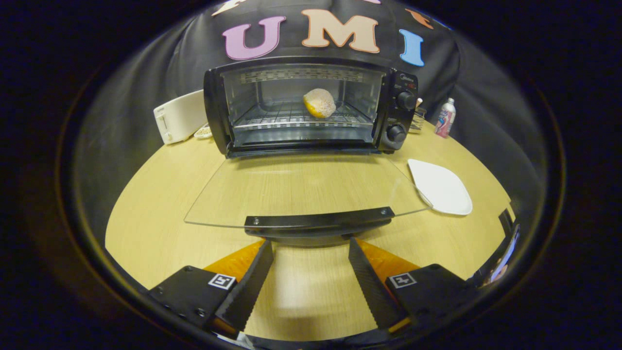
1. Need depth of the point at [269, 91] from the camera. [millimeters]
I'd estimate 342 mm.
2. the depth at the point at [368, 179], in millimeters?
Its depth is about 242 mm.
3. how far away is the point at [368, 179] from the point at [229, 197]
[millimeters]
211 mm or so.
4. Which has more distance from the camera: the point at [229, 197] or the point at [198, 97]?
The more distant is the point at [198, 97].
